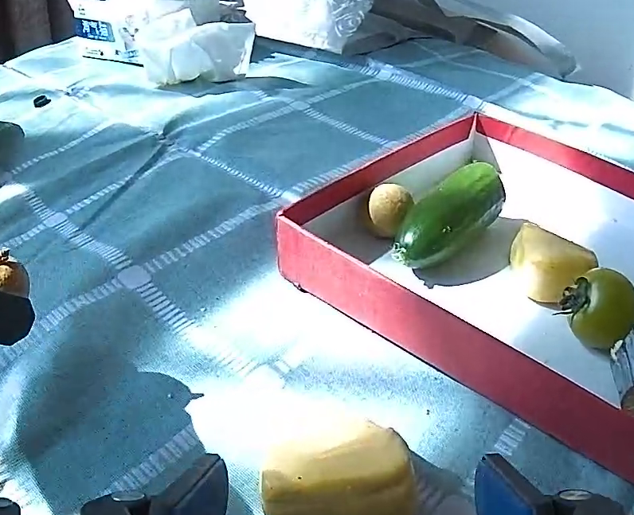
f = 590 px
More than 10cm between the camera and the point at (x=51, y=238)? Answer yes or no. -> Yes.
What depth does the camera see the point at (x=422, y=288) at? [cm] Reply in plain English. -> The point at (x=422, y=288) is at a depth of 27.1cm.
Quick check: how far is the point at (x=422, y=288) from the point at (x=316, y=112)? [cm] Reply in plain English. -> The point at (x=422, y=288) and the point at (x=316, y=112) are 21.2cm apart.
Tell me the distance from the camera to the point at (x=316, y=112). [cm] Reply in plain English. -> The camera is separated from the point at (x=316, y=112) by 43.7cm.
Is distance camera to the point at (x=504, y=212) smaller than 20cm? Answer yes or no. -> No.
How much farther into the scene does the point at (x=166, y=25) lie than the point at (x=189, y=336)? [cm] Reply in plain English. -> The front-to-back separation from the point at (x=189, y=336) back to the point at (x=166, y=25) is 20.1cm.
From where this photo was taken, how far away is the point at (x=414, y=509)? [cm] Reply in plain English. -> In camera coordinates, the point at (x=414, y=509) has a depth of 17.0cm.
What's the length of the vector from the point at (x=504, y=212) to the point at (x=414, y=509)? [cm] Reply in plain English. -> Straight-line distance, the point at (x=504, y=212) to the point at (x=414, y=509): 20.7cm.
